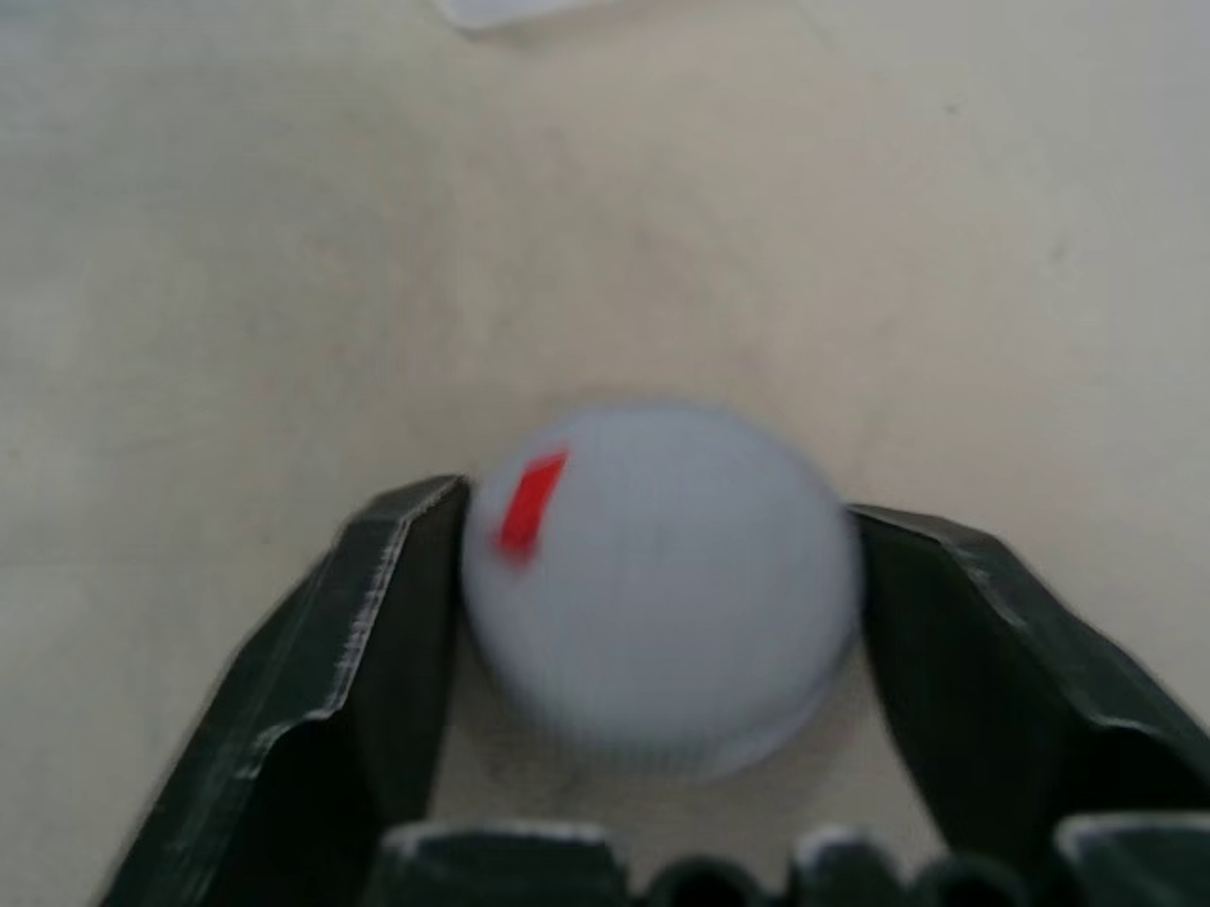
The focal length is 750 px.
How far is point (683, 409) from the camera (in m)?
0.10
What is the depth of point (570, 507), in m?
0.09
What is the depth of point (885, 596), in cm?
8.4
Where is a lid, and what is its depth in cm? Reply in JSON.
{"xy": [658, 582], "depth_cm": 8.1}
